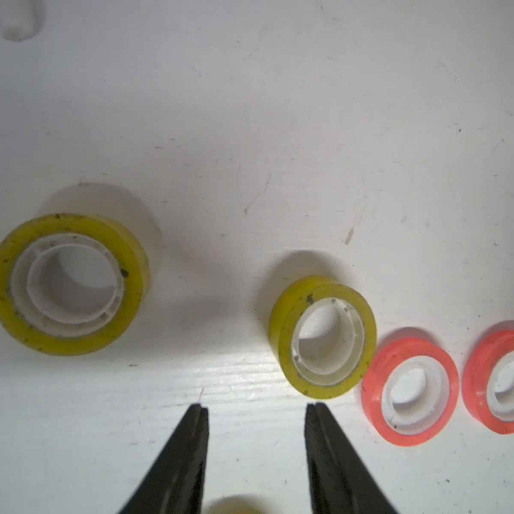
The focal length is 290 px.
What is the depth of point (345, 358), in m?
0.131
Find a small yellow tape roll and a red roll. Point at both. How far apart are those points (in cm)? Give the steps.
Small yellow tape roll: at (322, 370), depth ≈ 13.1 cm
Red roll: at (407, 423), depth ≈ 15.2 cm
Offset in the image plane ≈ 6.1 cm
Depth offset = 15.2 - 13.1 = 2.1 cm
Total distance = sqrt(offset in the image plane^2 + depth offset^2) = sqrt(6.1^2 + 2.1^2) = 6.5 cm
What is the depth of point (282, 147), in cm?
12.8
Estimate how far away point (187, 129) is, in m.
0.120
